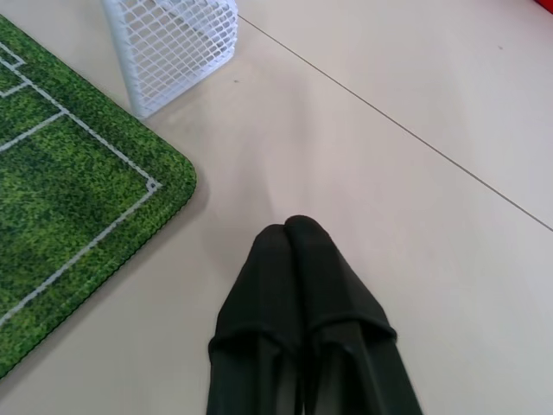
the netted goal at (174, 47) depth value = 0.139 m
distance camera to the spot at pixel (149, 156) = 0.137 m
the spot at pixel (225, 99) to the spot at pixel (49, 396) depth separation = 0.064 m
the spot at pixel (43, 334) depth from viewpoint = 0.103 m
